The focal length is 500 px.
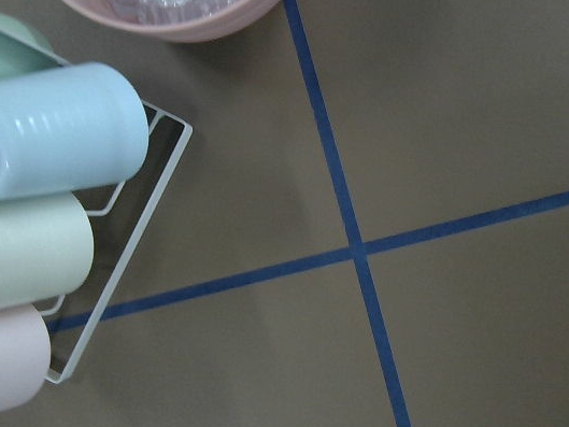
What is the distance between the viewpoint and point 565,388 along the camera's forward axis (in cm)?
34.1

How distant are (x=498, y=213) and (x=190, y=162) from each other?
8.97 inches

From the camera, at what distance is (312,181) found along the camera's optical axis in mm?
369

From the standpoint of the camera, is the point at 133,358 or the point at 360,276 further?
the point at 133,358

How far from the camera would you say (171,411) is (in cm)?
38.1

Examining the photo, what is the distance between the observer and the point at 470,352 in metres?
0.350

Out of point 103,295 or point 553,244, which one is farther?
point 103,295

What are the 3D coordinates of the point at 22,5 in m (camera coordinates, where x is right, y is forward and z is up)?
(-0.212, 0.407, 0.168)

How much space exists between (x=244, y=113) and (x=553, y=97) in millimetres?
221

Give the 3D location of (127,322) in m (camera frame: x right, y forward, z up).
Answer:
(-0.120, 0.387, -0.083)

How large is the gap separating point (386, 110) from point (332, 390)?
208 mm

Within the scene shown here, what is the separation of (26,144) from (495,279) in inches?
11.91

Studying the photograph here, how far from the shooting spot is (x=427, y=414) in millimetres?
353

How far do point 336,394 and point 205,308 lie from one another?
0.376 ft

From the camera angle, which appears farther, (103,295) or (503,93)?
(103,295)

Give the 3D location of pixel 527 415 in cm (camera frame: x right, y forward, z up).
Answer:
(16.9, 34.4, -14.1)

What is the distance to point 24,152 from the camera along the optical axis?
242 mm

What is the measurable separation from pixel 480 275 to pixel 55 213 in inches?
10.95

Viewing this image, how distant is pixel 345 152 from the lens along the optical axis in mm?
366

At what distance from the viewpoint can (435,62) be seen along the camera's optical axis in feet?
1.175

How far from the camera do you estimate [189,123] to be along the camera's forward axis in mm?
383
